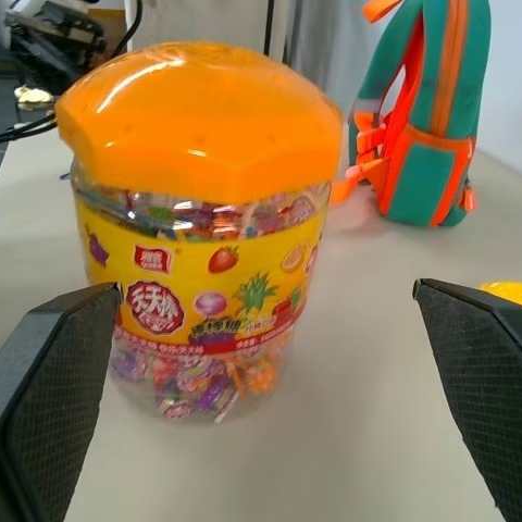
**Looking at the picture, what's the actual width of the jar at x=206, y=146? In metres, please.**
Roughly 0.115 m.

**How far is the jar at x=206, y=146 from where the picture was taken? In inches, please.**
Roughly 6.0 in.

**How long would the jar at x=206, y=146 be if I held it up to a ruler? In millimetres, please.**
Roughly 196 mm.

